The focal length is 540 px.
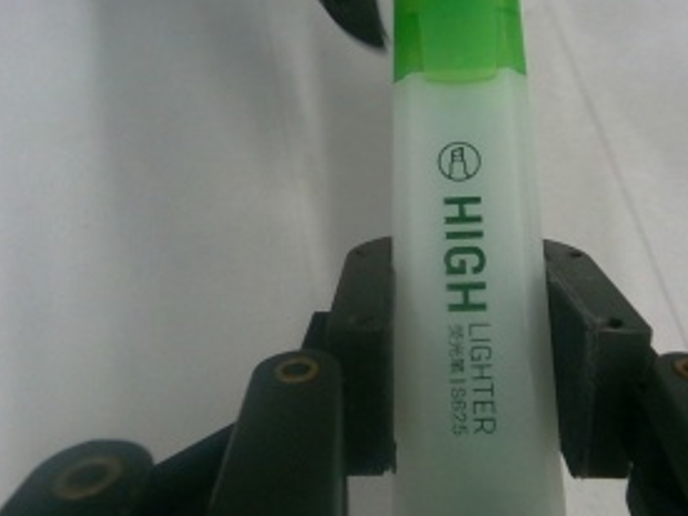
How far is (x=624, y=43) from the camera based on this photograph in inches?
6.48

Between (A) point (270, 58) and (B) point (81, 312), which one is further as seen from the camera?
(A) point (270, 58)

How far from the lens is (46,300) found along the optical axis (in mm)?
149

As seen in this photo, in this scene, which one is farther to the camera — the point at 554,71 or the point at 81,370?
the point at 554,71

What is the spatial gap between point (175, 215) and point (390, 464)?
0.341 ft

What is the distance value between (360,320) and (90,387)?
0.097m

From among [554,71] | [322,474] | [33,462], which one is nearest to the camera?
[322,474]

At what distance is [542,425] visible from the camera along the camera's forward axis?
0.070 metres

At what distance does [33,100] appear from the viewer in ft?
0.558

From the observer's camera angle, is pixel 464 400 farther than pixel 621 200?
No

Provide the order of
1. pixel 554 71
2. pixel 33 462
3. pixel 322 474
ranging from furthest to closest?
pixel 554 71
pixel 33 462
pixel 322 474

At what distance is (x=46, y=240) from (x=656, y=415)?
0.151 m

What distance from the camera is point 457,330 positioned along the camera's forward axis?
72 millimetres

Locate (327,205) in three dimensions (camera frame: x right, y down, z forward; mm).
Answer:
(-4, -15, 152)

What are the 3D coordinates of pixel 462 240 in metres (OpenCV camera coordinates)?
(0.016, -0.002, 0.073)

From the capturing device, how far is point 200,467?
6.6cm

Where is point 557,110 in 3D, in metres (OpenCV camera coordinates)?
(0.065, -0.045, 0.158)

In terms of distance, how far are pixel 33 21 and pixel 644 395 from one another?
0.198m

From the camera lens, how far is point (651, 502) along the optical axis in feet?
0.205

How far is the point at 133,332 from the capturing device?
0.144m

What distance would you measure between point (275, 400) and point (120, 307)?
0.097 meters

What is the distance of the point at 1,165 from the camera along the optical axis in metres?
0.163
